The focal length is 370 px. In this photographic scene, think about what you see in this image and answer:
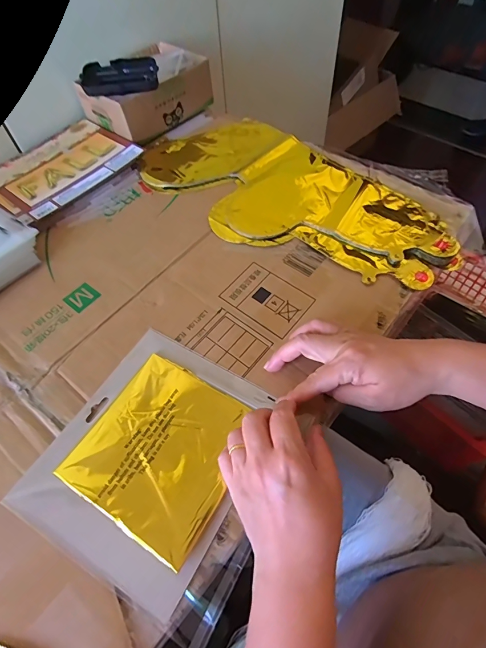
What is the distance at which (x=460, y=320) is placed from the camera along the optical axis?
71.3 centimetres

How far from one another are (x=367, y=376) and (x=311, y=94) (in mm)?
1367

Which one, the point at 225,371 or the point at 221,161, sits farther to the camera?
the point at 221,161

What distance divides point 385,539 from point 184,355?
27.6 centimetres

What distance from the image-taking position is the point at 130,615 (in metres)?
0.274

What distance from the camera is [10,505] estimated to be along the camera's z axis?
12.15 inches

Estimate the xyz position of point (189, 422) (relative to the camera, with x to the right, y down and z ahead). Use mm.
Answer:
(-50, 92, 343)

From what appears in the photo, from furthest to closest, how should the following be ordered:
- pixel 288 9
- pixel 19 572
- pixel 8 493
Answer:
pixel 288 9, pixel 8 493, pixel 19 572

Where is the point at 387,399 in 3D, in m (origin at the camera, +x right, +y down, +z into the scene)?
(0.119, 0.062, 0.305)

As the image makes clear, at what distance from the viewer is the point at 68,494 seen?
0.308 m

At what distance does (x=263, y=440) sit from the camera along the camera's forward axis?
28.1 centimetres

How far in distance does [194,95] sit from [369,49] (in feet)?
4.518

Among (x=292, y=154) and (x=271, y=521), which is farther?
(x=292, y=154)

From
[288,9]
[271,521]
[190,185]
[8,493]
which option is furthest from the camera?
[288,9]

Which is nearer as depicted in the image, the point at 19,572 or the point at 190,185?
the point at 19,572

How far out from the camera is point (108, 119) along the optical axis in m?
0.599

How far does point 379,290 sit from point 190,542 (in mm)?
317

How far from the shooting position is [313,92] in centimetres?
133.3

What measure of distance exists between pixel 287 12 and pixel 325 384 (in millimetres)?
1243

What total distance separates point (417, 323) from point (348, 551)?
1.347ft

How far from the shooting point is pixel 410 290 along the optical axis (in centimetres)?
41.9

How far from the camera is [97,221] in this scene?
20.01 inches

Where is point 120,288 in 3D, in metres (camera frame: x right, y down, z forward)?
(-0.145, -0.042, 0.435)
